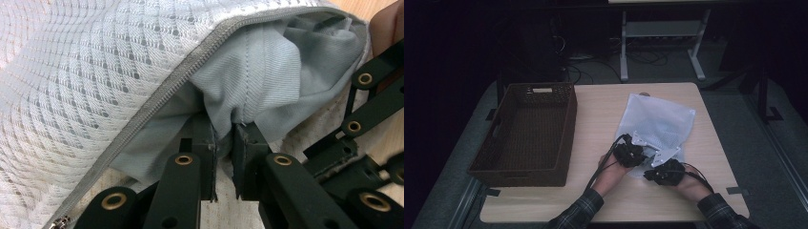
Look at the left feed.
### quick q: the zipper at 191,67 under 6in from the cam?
yep

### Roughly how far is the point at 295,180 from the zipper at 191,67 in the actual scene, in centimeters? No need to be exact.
around 5cm

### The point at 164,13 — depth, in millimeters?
around 74mm

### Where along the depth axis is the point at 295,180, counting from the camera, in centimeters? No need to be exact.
around 6cm

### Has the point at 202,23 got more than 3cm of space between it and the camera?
yep

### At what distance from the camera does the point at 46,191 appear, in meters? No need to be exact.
around 0.09m

